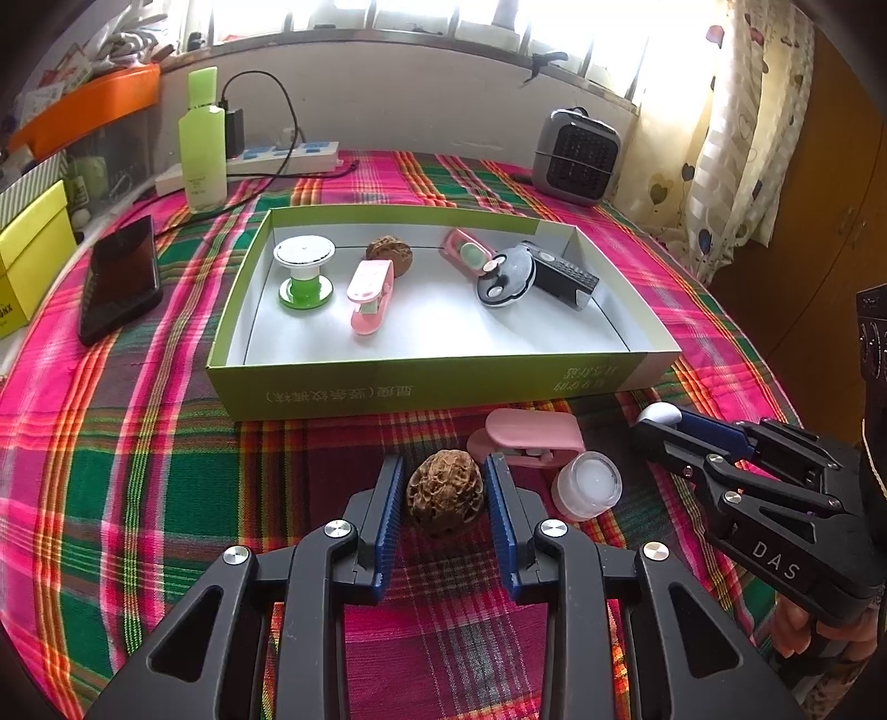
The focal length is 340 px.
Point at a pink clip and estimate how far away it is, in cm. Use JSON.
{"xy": [534, 438], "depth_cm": 12.9}
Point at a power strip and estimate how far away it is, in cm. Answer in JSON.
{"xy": [309, 156], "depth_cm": 32.3}
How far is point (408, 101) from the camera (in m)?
0.44
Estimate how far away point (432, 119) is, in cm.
47.7
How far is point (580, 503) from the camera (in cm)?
12.0
